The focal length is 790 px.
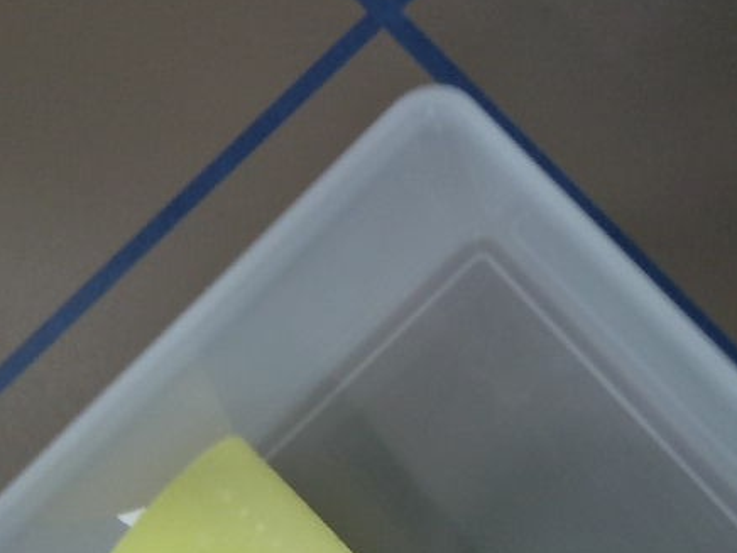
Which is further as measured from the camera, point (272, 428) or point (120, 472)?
point (272, 428)

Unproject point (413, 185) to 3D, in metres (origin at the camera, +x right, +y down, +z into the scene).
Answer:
(0.013, -0.027, 0.232)

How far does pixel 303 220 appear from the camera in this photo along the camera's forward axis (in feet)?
0.670

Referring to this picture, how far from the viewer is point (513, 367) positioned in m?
0.280

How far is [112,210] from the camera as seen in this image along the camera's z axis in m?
0.338

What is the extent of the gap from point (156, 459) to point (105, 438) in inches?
1.45

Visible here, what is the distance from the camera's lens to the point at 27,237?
0.347 meters

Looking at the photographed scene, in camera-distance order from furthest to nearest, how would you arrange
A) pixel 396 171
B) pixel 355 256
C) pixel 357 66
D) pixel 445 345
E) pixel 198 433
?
pixel 357 66 > pixel 445 345 > pixel 198 433 > pixel 355 256 > pixel 396 171

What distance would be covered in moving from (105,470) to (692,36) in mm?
251

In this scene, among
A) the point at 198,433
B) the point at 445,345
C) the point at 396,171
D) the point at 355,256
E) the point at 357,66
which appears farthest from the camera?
the point at 357,66

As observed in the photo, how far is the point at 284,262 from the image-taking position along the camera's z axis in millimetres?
215

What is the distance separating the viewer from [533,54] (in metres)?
0.303

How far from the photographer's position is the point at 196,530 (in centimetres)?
22.8

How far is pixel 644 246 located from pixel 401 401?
10.4cm

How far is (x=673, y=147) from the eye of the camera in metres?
0.282

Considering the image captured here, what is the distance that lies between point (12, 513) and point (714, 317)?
0.745 feet

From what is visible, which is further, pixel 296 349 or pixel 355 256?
pixel 296 349

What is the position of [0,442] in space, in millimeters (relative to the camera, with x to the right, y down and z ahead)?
(-152, 69, 331)

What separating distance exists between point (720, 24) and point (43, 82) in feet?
0.936

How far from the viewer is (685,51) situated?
28.7cm

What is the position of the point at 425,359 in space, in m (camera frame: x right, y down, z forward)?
(0.021, 0.031, 0.290)

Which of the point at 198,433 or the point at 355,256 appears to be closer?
the point at 355,256

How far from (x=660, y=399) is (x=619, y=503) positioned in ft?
0.123
